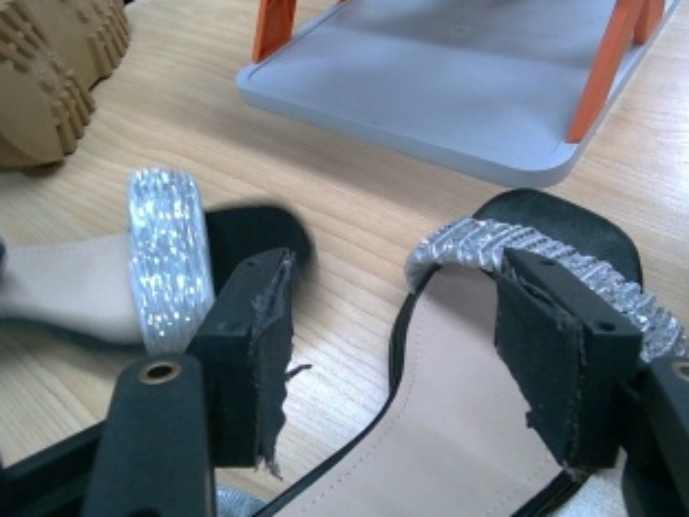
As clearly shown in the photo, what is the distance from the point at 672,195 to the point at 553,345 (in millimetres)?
196

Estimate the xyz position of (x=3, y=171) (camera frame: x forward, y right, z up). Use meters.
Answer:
(0.345, -0.243, 0.062)

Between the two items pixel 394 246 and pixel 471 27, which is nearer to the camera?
pixel 394 246

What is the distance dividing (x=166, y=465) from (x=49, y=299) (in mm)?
202

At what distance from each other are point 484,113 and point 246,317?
239 millimetres

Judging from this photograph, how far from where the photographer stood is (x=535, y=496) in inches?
5.88

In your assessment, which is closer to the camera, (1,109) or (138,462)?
(138,462)

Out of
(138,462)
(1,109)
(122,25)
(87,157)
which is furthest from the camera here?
(122,25)

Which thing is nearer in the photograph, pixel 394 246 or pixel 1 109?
pixel 394 246

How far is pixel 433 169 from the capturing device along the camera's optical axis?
26.6cm

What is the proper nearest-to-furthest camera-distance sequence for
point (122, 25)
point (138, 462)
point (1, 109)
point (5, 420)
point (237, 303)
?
1. point (138, 462)
2. point (237, 303)
3. point (5, 420)
4. point (1, 109)
5. point (122, 25)

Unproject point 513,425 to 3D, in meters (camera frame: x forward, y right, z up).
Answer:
(0.162, 0.057, -0.057)

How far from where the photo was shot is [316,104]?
31.1 centimetres

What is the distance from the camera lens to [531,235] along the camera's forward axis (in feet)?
0.57

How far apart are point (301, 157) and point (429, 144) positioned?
0.258ft

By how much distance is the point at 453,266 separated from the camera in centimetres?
19.8

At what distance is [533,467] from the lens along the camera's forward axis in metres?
0.15

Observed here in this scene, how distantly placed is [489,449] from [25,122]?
0.33m

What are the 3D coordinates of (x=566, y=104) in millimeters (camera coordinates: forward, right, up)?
(268, 126, 87)

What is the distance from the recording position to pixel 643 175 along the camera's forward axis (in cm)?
23.5

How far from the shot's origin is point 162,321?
0.19 m

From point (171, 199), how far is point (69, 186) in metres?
0.15

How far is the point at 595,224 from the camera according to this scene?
197mm
